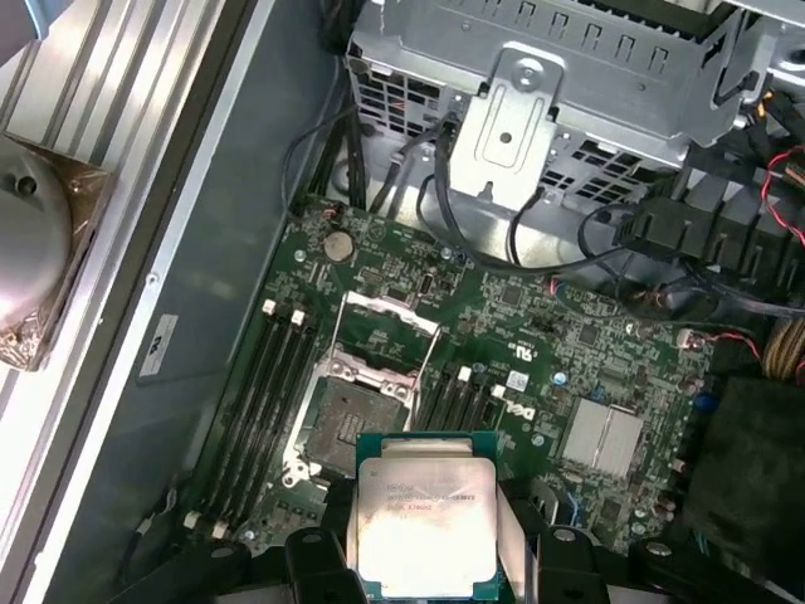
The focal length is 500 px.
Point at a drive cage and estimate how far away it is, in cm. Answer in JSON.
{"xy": [541, 88], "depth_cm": 26.6}
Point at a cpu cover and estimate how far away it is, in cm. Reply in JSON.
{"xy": [365, 302], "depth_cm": 34.1}
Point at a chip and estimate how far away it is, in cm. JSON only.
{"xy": [421, 526], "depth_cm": 15.3}
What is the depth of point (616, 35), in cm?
26.6
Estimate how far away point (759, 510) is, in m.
0.25
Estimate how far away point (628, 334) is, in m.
0.34
